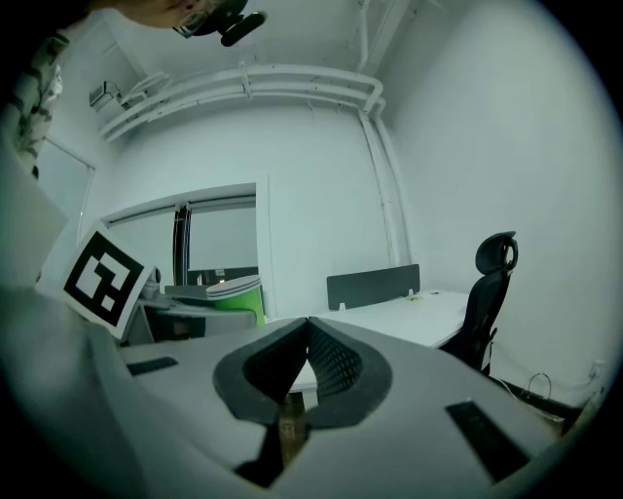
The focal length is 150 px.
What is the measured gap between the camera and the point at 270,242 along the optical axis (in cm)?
104.9

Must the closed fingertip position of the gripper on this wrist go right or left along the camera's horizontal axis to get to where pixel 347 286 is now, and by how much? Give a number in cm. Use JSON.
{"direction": "right", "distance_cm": 25.4}

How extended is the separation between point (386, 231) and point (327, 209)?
55.3 cm

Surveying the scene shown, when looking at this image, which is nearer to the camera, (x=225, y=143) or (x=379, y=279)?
(x=379, y=279)

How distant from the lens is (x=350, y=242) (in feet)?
3.76

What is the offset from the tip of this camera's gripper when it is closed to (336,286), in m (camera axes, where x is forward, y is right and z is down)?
(0.865, 0.178, 0.217)

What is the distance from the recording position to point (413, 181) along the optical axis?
1.17m

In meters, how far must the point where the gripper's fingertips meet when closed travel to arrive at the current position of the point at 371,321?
0.81

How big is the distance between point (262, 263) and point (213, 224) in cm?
63.5

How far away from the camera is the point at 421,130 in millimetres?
946

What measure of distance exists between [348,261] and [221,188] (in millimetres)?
1185

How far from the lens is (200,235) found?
1150 mm

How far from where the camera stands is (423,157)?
1.01 meters

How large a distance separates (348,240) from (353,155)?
0.85m

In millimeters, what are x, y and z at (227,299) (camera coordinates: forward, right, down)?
(148, -94, 60)

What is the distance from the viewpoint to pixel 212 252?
115.3 cm

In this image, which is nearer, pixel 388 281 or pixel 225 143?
pixel 388 281

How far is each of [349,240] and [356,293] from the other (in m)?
0.41

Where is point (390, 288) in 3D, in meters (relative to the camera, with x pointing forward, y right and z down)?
(1.017, 0.604, 0.325)

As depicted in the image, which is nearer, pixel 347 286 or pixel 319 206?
pixel 347 286

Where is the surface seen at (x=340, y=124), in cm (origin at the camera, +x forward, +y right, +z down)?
(131.2, 31.4, -131.3)

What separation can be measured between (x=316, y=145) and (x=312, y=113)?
0.51m

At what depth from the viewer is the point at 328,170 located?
1.20m

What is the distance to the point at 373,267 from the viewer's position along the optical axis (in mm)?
1151

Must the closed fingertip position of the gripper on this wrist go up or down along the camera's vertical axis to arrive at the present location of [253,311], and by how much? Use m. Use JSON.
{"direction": "down", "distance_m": 0.025}
